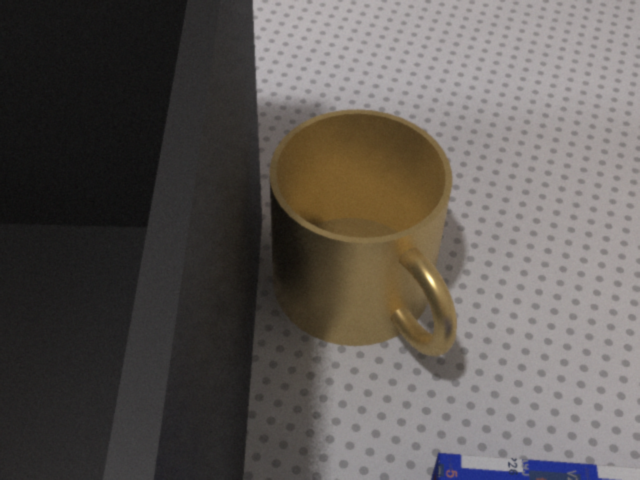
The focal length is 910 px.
The mug at (361, 198) has a depth from the camera of 0.48 meters.
distance from the surface at (247, 18) to the mug at (361, 198) is roughly 0.15 meters
Comparing how far the surface at (247, 18) and the surface at (429, 45) are from the camera, the nearer is the surface at (247, 18).
The range from the camera to the surface at (448, 405) is 0.43 meters.
